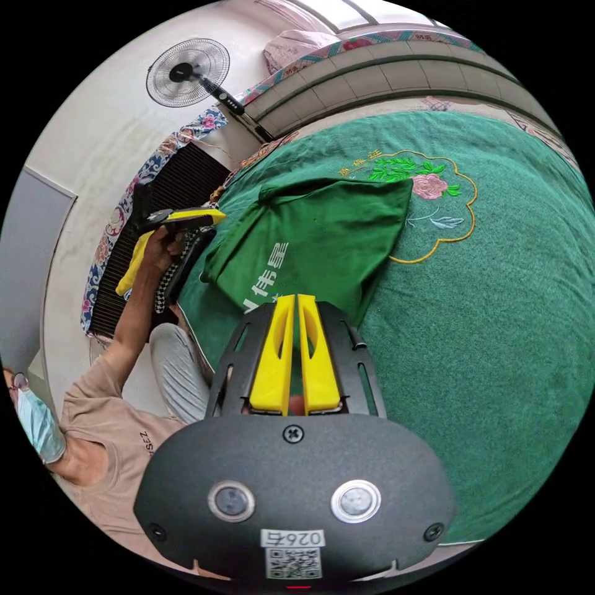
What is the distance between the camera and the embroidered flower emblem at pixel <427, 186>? 22.4 cm
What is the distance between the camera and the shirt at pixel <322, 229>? 31.0 cm
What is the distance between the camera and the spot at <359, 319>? 24.3 cm
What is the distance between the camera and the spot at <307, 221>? 33.7 cm
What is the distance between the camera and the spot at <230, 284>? 40.6 cm
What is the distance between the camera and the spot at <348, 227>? 28.1 cm
